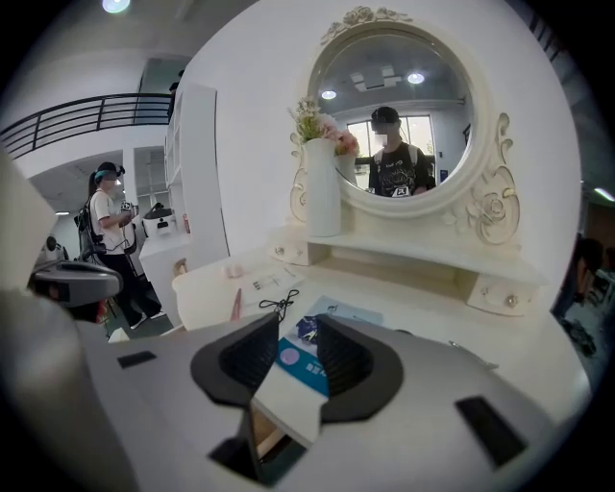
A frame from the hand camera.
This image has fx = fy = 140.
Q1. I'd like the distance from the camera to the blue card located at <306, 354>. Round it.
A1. Approx. 0.16 metres

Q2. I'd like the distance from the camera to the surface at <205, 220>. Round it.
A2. Approx. 0.89 metres

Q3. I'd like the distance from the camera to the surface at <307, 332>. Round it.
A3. Approx. 0.19 metres

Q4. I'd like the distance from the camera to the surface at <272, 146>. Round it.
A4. Approx. 0.51 metres

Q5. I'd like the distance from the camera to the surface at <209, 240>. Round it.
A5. Approx. 0.94 metres

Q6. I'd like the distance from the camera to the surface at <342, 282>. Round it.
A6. Approx. 0.32 metres

